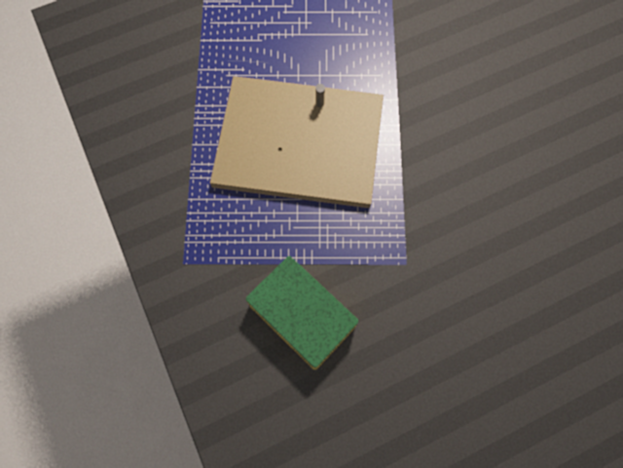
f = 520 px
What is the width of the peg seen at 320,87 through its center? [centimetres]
1.1cm
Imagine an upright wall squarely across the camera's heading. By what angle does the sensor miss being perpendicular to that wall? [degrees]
18°
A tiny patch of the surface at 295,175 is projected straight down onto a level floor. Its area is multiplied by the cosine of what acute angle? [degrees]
0°
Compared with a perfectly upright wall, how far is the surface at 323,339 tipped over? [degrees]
90°
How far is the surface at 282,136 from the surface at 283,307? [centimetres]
21.4cm
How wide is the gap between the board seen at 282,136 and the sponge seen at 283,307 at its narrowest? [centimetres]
8.1cm
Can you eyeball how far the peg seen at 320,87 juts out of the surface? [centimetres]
3.4cm
